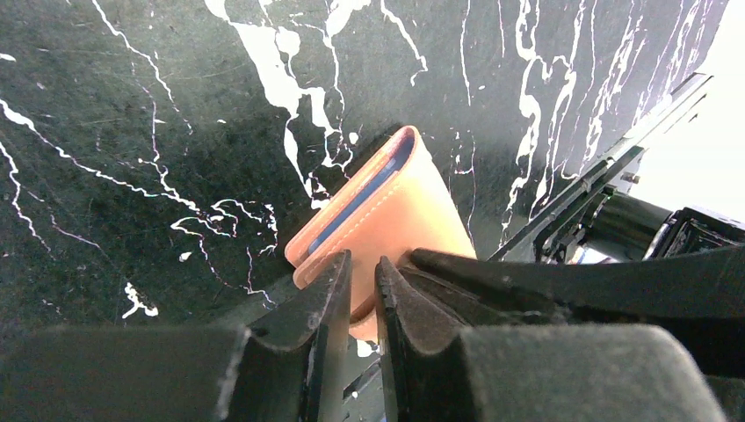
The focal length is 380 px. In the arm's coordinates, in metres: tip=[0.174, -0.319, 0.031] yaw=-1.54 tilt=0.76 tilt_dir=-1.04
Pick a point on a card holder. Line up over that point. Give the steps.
Card holder: at (389, 215)
Spot straight below the gripper: (355, 256)
Offset right in the image: about 0.015 m
Offset up in the image: about 0.014 m
Image right, in the arm's axes = (cos(yaw), sin(yaw)) = (cos(-1.54), sin(-1.54)) = (0.031, -1.000)
Image up, in the arm's axes = (-sin(yaw), cos(yaw)) = (1.000, 0.031)
Move = offset right * image right + offset up * image up = 0.015 * (0.031, -1.000) + 0.014 * (1.000, 0.031) = (0.014, -0.015) m
New position = tip + move = (0.174, -0.319) + (0.014, -0.015) = (0.188, -0.334) m
Length of the move = sqrt(0.014^2 + (-0.015)^2) = 0.021 m
Lined up already (within 0.02 m)? 0.021 >= 0.02, so no
